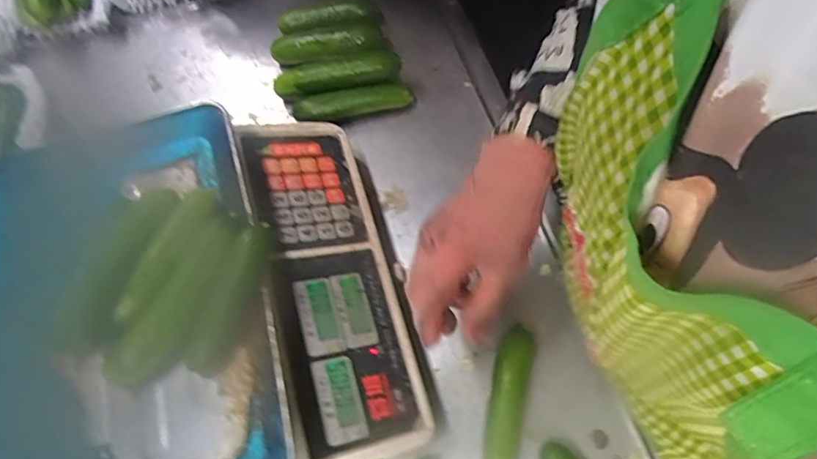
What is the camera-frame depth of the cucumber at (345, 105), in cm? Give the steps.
Edges: (292, 114), (414, 95)
Real size parallel to the image plane: about 13.2 cm
Apparent size = sqrt((414 - 292)^2 + (114 - 95)^2) = 123 px
Focal length: about 540 px
Distance = focal length * real size / apparent size = 540 * 13.2 / 123 = 58.0 cm
